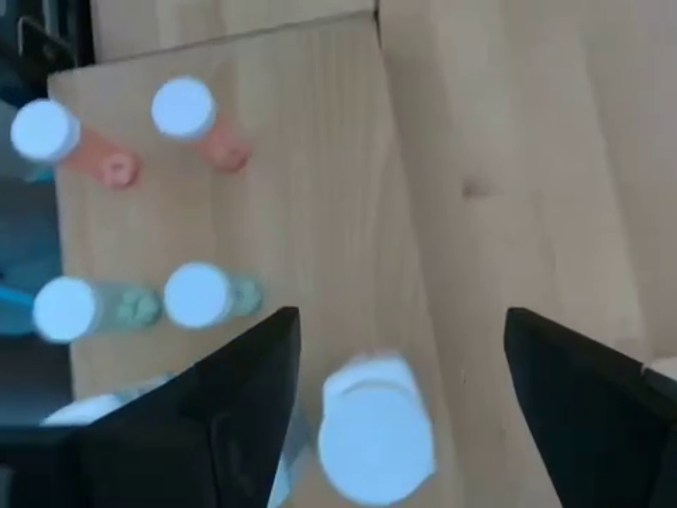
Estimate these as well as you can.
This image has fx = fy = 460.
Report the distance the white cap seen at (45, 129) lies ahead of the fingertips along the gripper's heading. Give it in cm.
I'd say 10.9 cm.
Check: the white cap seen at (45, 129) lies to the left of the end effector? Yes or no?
yes
